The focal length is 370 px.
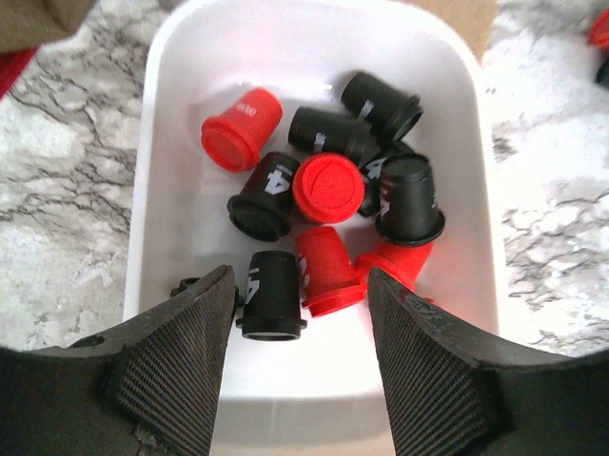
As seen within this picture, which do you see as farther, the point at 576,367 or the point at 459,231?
the point at 459,231

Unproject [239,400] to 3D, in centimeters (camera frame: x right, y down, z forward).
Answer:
(-3.5, 9.2, 20.0)

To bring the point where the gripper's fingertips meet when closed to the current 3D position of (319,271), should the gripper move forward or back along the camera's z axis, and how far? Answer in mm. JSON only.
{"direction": "forward", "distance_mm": 41}

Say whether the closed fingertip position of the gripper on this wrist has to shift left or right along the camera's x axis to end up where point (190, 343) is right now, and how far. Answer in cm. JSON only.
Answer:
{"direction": "left", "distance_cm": 2.2}

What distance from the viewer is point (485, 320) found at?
171mm

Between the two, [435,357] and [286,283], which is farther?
[286,283]

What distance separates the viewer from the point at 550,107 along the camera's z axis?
27.2 cm

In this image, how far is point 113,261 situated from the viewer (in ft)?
0.673

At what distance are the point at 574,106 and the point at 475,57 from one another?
87mm

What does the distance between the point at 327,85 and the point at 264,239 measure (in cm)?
10.8

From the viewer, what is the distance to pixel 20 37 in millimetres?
205

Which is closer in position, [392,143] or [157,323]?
[157,323]

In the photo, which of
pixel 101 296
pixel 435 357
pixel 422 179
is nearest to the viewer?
pixel 435 357

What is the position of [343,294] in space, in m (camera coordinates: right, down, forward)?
(0.020, 0.032, 0.184)

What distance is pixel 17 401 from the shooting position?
43 mm

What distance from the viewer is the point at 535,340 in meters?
0.236

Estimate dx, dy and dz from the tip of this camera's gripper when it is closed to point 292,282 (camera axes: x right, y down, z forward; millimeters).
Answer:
(0, 9, 40)

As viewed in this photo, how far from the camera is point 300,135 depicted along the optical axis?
21.0 centimetres

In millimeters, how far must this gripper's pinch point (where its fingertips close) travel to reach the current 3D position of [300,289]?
53

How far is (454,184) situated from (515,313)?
102 millimetres

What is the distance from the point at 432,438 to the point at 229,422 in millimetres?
150

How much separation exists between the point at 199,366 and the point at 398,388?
54mm

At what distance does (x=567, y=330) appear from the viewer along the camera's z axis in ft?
0.790

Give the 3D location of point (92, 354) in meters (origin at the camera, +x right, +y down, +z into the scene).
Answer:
(-0.035, 0.021, 0.061)

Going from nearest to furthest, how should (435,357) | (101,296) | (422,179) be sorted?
(435,357) < (422,179) < (101,296)

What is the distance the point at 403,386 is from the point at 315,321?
12.2cm

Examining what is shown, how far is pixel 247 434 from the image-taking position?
195 mm
